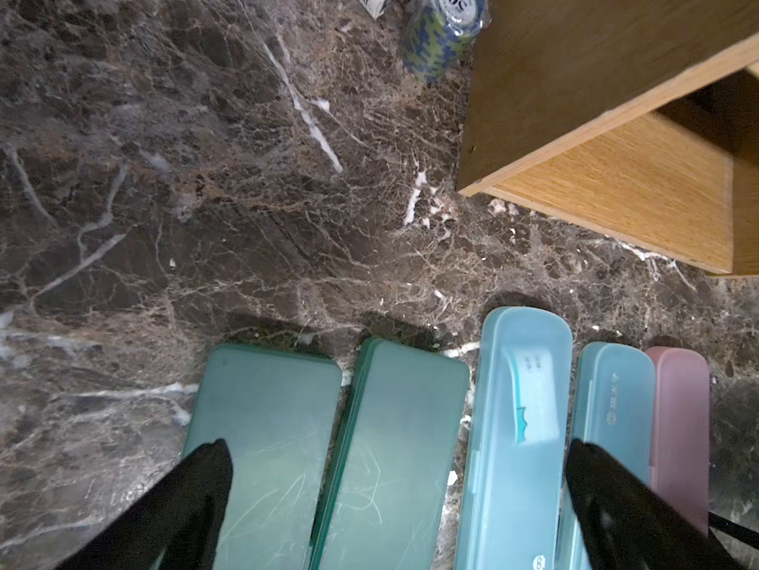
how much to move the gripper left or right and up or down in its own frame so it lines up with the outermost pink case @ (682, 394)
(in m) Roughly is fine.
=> 0.25 right; 0.14 down
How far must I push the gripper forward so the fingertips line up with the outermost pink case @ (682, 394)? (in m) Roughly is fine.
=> 0.16
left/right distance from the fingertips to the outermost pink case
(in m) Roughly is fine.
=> 0.25 right
